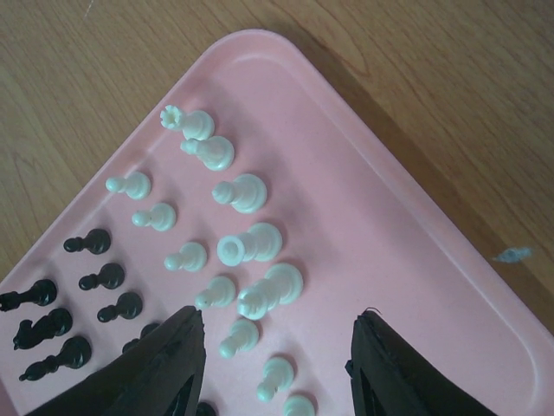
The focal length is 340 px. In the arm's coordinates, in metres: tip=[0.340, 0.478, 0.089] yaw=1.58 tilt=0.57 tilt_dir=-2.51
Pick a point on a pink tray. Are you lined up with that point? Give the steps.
Pink tray: at (370, 242)
Spot straight below the gripper: (333, 281)
Error right in the picture ≈ 0.016 m
Error up in the picture ≈ 0.019 m
Picture right, in the arm's axes = (cos(yaw), sin(yaw)) = (cos(1.58), sin(1.58)) = (-0.009, 1.000)
Picture up, in the arm's axes = (-sin(yaw), cos(yaw)) = (-1.000, -0.009)
Move = error right × picture right + error up × picture up = 0.016 × (-0.009, 1.000) + 0.019 × (-1.000, -0.009) = (-0.019, 0.016) m
Target = tip + move = (0.340, 0.478) + (-0.019, 0.016) = (0.321, 0.494) m
Length of the move = √((-0.019)² + 0.016²) = 0.025 m
Lined up (within 0.02 m)? 0.025 ≥ 0.02, so no
